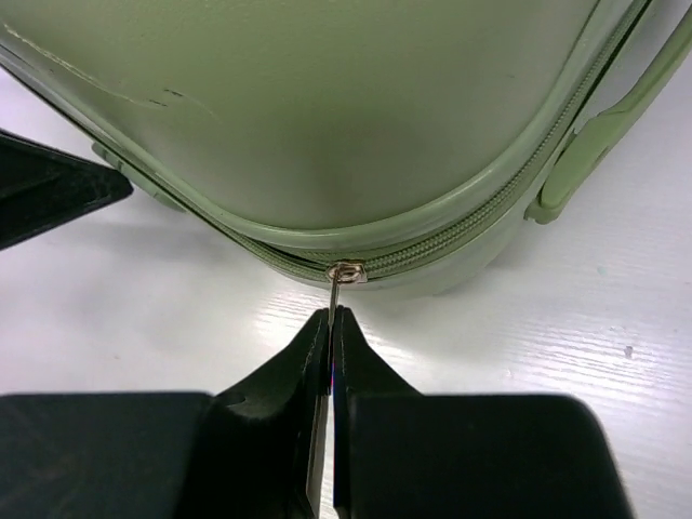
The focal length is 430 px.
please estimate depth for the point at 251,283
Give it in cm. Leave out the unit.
31.1

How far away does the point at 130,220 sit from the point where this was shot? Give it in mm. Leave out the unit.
367

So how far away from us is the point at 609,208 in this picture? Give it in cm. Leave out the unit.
25.0

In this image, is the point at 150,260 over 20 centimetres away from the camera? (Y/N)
Y.

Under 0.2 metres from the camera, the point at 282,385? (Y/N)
Y.

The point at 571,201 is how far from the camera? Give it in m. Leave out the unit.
0.258

